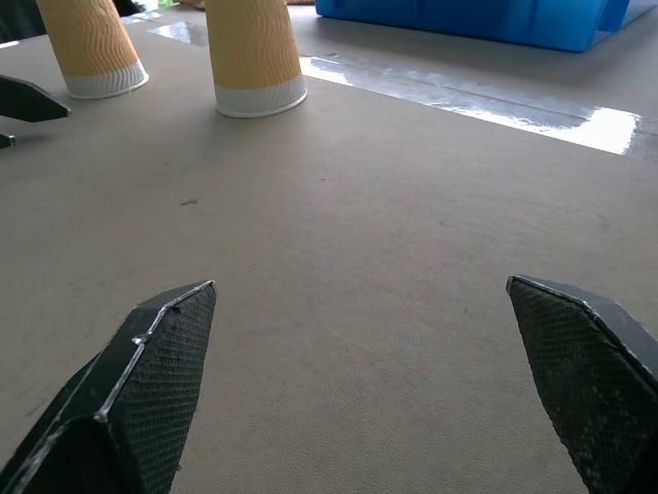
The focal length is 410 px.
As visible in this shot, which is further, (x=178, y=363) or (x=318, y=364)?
(x=318, y=364)

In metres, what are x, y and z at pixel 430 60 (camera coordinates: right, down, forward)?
(0.095, -0.166, 0.359)

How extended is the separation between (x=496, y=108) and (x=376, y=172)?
114 mm

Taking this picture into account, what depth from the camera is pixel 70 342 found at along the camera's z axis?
0.155 metres

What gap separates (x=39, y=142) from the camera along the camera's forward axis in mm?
308

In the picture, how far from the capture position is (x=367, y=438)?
0.380 feet

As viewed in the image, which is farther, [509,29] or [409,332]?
[509,29]

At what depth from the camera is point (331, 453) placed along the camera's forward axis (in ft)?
0.373

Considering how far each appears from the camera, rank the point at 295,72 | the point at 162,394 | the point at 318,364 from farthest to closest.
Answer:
1. the point at 295,72
2. the point at 318,364
3. the point at 162,394

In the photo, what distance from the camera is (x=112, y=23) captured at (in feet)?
1.142

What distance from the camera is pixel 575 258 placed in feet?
0.523

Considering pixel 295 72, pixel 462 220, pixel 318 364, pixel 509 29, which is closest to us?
pixel 318 364

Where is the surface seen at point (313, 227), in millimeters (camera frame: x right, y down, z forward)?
(-5, -9, 191)

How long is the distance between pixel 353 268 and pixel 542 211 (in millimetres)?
92

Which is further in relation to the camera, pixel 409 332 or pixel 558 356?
pixel 409 332

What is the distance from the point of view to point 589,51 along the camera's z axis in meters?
0.340

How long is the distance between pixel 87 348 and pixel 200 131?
7.21 inches

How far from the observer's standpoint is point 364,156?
236 mm

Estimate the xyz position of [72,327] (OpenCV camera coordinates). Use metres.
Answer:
(-0.101, 0.032, 0.161)

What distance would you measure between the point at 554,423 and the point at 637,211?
144mm

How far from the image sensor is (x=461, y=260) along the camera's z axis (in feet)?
0.544

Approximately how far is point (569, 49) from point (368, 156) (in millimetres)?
243
